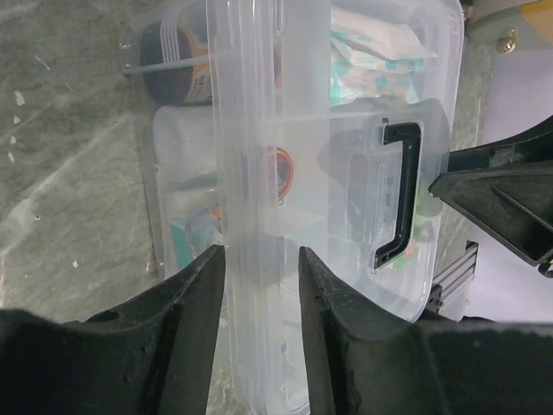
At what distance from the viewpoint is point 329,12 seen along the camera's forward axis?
0.495 ft

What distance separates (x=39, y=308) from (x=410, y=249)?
238 mm

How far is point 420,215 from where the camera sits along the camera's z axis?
0.763 ft

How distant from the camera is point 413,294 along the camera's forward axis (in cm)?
25.6

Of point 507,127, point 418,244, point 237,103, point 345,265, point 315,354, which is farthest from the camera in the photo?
point 507,127

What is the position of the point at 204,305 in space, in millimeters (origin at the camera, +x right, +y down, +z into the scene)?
(-22, 30, 105)

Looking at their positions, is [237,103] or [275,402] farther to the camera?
[275,402]

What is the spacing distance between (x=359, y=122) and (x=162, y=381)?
5.95 inches

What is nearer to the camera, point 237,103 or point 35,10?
point 237,103

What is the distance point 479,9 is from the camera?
422mm

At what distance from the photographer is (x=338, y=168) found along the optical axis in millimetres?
173

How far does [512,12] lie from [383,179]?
0.343 m

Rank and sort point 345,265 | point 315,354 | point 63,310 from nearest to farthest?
point 315,354
point 345,265
point 63,310

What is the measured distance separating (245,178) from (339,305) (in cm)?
6.6

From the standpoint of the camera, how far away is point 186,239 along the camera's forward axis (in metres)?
0.262

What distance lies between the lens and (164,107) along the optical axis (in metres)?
0.230

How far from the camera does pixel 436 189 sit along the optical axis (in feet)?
0.734

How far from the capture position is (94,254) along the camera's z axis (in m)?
0.220

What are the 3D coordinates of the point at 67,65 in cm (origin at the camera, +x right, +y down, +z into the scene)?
(-11.5, -7.8, 19.0)

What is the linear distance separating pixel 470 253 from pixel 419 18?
669mm

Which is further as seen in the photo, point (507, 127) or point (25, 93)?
point (507, 127)

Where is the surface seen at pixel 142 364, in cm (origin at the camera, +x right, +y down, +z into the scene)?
(-2.2, 2.6, 5.7)
